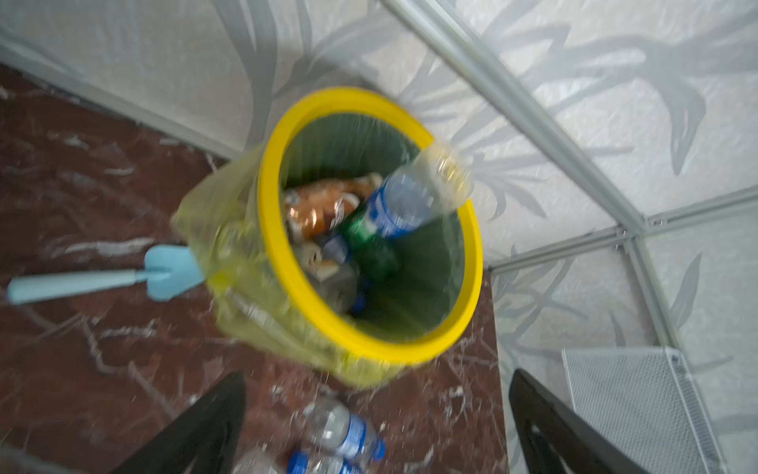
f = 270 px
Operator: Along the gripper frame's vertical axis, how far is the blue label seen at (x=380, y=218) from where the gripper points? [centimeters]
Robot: The up/down offset of the blue label seen at (x=380, y=218) from the tool axis, in the gripper frame, is 4.7 cm down.
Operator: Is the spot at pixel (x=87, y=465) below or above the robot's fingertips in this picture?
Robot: In the picture, the spot at pixel (x=87, y=465) is below the robot's fingertips.
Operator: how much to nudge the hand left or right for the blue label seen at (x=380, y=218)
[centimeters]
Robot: The left/right displacement of the blue label seen at (x=380, y=218) relative to the tool tip is 0.8 cm right.
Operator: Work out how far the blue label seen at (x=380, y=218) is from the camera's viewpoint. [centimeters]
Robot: The blue label seen at (x=380, y=218) appears at a camera distance of 34.3 cm.
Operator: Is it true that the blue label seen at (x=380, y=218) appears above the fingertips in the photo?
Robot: Yes.
